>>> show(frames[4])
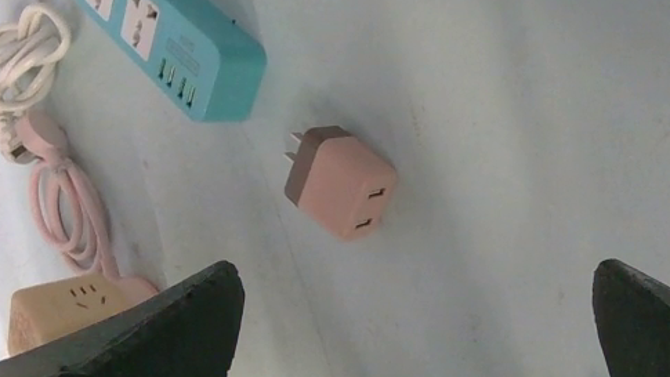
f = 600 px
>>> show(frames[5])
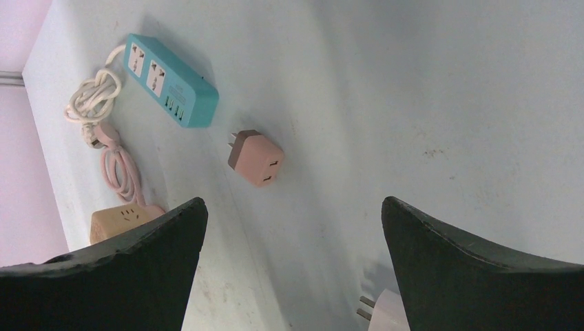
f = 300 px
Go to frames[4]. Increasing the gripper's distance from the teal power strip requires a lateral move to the right.
